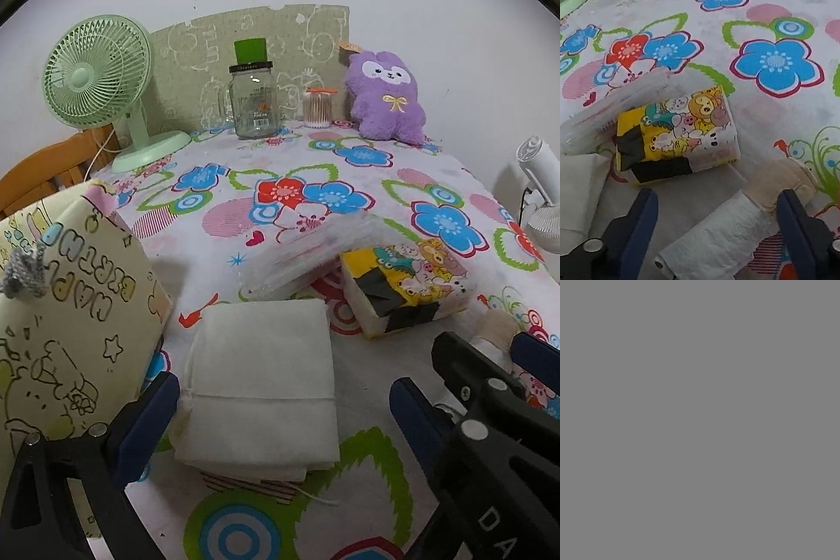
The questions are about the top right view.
I need the length of the cartoon tissue pack at (677, 135). Measure in centimeters. Answer in JSON. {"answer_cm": 7.5}
